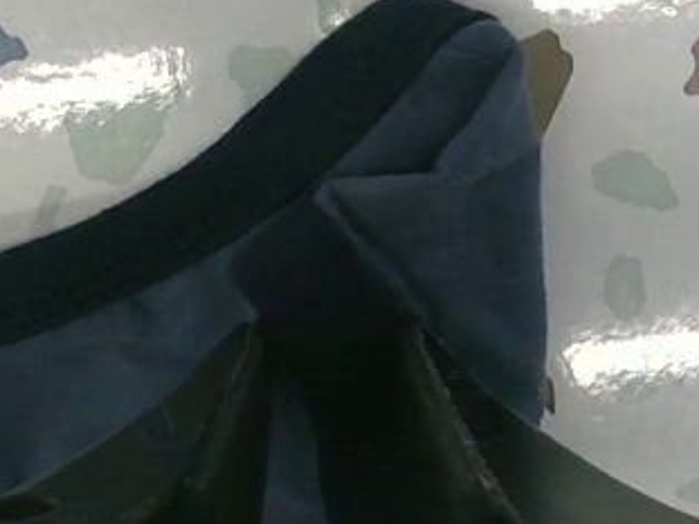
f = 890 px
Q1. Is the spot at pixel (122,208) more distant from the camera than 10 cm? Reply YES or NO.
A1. YES.

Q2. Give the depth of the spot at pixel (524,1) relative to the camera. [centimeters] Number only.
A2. 13.9

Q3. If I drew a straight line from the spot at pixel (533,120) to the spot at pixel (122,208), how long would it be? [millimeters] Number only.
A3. 71

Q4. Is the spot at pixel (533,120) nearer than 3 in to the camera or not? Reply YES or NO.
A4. NO.

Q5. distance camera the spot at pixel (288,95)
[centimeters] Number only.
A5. 14.4

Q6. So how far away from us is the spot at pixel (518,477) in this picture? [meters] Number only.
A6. 0.084

